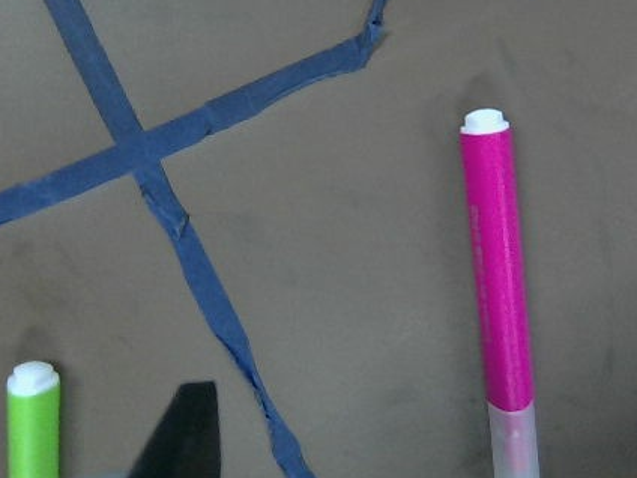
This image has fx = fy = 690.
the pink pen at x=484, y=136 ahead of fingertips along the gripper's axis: 6.0 cm
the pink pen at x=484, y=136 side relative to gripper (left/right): right
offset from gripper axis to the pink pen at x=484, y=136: right: 2.1 cm, then up: 5.6 cm
